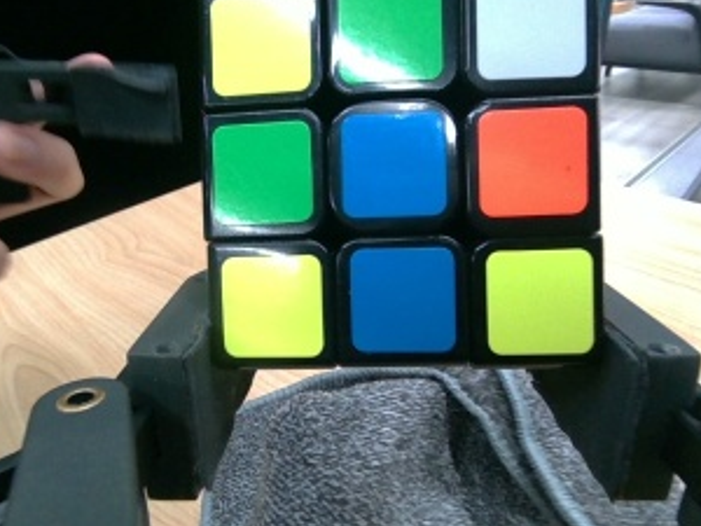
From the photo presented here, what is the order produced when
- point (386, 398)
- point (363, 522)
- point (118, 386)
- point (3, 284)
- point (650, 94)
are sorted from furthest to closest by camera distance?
point (650, 94) → point (3, 284) → point (386, 398) → point (363, 522) → point (118, 386)

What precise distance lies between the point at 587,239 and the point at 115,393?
0.228 ft

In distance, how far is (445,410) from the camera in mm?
194

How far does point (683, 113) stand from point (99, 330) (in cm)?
290.6

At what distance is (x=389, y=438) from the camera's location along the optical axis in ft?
0.559

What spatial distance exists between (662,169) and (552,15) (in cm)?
221.9

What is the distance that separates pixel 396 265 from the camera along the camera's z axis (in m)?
0.075

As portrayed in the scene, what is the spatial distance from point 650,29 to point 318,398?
2.989 m

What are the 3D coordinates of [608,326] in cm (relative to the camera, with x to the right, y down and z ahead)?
(4.0, 1.0, 7.8)

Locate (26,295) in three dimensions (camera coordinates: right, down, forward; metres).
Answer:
(-0.246, 0.025, 0.382)

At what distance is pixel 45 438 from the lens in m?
0.060

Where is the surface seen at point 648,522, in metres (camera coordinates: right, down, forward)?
(0.104, 0.090, 0.175)

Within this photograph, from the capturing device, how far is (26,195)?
186 mm

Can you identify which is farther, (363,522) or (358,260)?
(363,522)

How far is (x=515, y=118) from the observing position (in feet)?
0.234

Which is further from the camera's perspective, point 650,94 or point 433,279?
point 650,94

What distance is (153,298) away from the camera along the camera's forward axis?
368mm

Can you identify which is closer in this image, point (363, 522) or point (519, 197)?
point (519, 197)

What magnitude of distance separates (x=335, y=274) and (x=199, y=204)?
0.453m

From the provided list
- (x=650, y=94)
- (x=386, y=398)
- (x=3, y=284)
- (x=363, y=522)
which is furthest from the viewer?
(x=650, y=94)

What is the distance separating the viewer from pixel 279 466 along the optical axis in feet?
0.522

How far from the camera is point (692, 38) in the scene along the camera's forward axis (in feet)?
7.936
